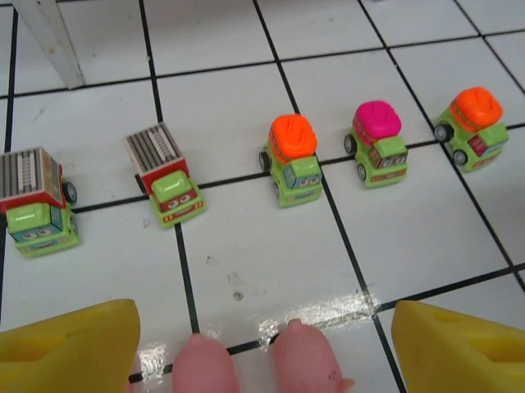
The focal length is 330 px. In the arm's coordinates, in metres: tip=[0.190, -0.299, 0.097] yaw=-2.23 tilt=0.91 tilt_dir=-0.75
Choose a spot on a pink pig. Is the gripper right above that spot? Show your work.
Pink pig: pixel (203, 364)
Where the gripper would land: (244, 333)
Error right in the picture ≈ -0.020 m
Error up in the picture ≈ -0.015 m
Picture right, in the arm's axes = (cos(yaw), sin(yaw)) = (cos(-2.23), sin(-2.23)) = (-0.612, -0.790)
Picture up, in the arm's axes = (-sin(yaw), cos(yaw)) = (0.790, -0.612)
Move = error right × picture right + error up × picture up = -0.020 × (-0.612, -0.790) + (-0.015) × (0.790, -0.612) = (0.000, 0.025) m
New position = tip + move = (0.190, -0.299) + (0.000, 0.025) = (0.190, -0.274) m
Distance to move = √(0.000² + 0.025²) = 0.025 m
Lined up (within 0.02 m)? 0.025 ≥ 0.02, so no
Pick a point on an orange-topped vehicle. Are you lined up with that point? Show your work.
Orange-topped vehicle: pixel (471, 124)
Where the gripper would land: (244, 333)
Error right in the picture ≈ 0.148 m
Error up in the picture ≈ 0.130 m
Picture right, in the arm's axes = (cos(yaw), sin(yaw)) = (cos(-2.23), sin(-2.23)) = (-0.612, -0.790)
Picture up, in the arm's axes = (-sin(yaw), cos(yaw)) = (0.790, -0.612)
Move = error right × picture right + error up × picture up = 0.148 × (-0.612, -0.790) + 0.130 × (0.790, -0.612) = (0.012, -0.196) m
New position = tip + move = (0.190, -0.299) + (0.012, -0.196) = (0.202, -0.495) m
Distance to move = √(0.012² + (-0.196)²) = 0.196 m
Lined up (within 0.02 m)? 0.196 ≥ 0.02, so no
